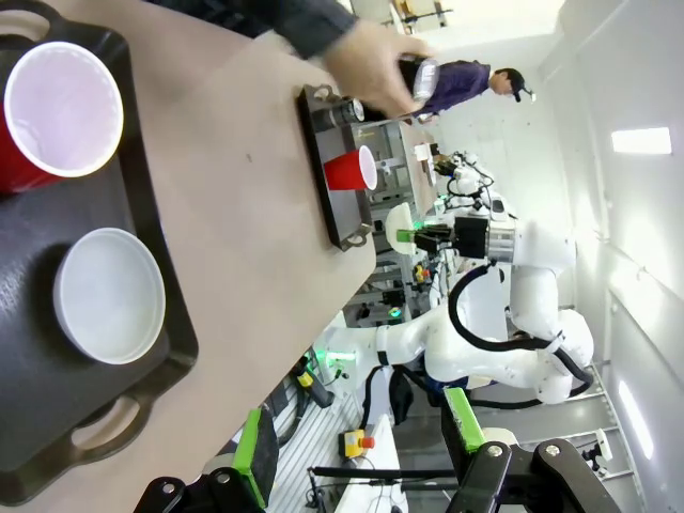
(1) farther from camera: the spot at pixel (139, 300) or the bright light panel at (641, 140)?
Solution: the bright light panel at (641, 140)
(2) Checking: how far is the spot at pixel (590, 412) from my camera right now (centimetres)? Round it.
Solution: 324 centimetres
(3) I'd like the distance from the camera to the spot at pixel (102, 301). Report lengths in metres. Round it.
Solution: 0.34 metres
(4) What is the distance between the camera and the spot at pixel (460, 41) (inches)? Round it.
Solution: 148 inches
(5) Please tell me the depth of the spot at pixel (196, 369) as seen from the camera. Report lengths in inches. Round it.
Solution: 20 inches
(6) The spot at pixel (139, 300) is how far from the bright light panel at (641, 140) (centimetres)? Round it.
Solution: 370 centimetres
